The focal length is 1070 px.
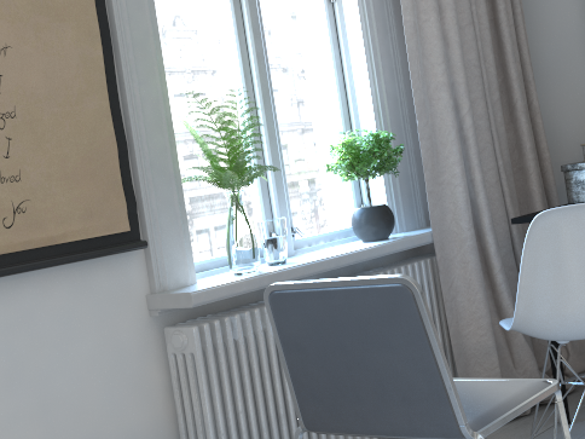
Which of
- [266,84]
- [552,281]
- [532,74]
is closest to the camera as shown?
[552,281]

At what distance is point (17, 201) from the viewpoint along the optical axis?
8.96 feet

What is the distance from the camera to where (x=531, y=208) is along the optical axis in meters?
4.26

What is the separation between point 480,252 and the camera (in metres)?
4.03

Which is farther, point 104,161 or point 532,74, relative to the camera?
point 532,74

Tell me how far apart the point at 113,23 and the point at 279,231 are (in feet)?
2.74

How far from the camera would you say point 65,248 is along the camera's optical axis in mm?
2828

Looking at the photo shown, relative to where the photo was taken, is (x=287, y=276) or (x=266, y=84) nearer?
(x=287, y=276)

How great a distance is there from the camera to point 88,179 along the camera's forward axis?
9.53 ft

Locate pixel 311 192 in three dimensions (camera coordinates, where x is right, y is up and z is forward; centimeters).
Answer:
(7, 10, 387)

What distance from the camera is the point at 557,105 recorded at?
4.48m

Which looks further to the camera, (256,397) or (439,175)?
(439,175)

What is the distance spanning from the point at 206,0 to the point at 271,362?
121 cm

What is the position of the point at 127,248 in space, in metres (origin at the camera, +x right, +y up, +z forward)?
(-0.46, -0.08, 2.98)

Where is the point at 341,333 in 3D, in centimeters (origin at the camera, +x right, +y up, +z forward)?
(11, -24, 232)

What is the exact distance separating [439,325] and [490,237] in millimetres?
377

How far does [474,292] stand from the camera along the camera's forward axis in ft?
12.9

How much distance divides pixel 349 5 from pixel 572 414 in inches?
68.1

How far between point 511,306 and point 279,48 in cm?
128

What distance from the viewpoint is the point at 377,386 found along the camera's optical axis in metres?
2.31

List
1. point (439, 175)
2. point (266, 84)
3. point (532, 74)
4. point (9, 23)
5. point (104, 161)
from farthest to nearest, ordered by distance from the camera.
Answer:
1. point (532, 74)
2. point (439, 175)
3. point (266, 84)
4. point (104, 161)
5. point (9, 23)

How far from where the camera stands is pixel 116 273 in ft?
9.83

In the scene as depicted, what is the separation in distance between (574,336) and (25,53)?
1.78 meters
